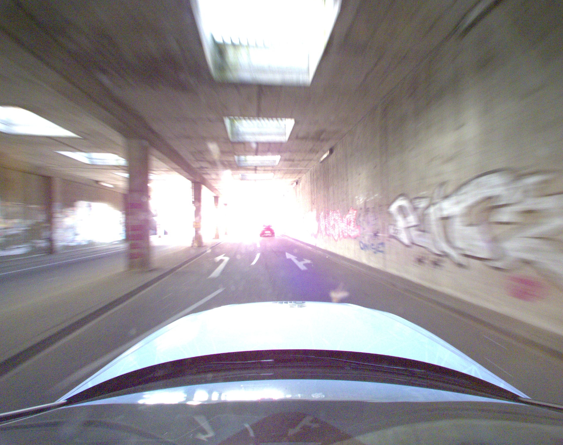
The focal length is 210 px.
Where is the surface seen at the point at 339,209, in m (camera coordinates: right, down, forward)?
(2.40, -0.51, 9.34)

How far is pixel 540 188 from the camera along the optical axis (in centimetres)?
279

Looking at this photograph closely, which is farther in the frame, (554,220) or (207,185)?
(207,185)

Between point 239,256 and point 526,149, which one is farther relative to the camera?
point 239,256

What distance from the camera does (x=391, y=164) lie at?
5.79m

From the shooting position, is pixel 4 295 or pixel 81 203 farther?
pixel 81 203

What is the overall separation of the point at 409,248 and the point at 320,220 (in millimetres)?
6907

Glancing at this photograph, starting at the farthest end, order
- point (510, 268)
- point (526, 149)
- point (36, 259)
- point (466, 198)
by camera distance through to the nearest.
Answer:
point (36, 259) → point (466, 198) → point (510, 268) → point (526, 149)

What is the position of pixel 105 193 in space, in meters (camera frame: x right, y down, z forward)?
(-14.47, -2.19, 16.91)

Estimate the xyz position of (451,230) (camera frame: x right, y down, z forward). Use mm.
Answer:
(3215, 174, 4072)

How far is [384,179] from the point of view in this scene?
609 centimetres

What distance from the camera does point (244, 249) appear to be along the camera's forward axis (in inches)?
509

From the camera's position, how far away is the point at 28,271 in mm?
8131

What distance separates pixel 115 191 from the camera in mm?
17819

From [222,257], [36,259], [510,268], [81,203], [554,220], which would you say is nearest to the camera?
[554,220]

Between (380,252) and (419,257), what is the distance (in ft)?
5.14

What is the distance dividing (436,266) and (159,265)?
8.48 meters

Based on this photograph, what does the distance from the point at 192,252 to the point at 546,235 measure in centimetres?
1206

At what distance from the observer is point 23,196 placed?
35.8 feet

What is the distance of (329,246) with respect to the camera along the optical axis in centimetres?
1071

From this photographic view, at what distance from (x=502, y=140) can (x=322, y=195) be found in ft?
27.9

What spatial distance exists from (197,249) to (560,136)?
1355 cm

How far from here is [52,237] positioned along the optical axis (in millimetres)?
12308
